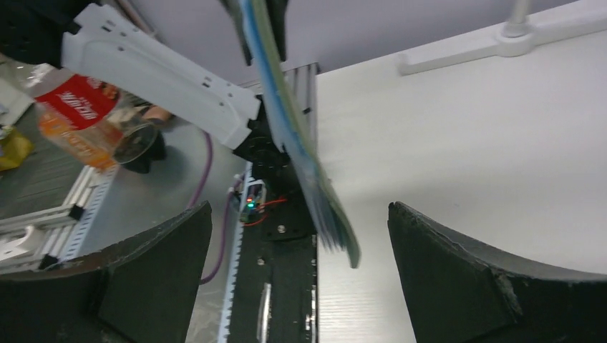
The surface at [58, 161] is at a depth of 100.2 inches.
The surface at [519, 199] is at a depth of 14.3 inches.
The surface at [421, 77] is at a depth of 21.2 inches.
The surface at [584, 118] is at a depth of 15.5 inches.
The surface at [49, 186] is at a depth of 92.8 inches.
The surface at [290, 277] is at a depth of 15.8 inches.
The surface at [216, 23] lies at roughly 24.0 inches from the camera.
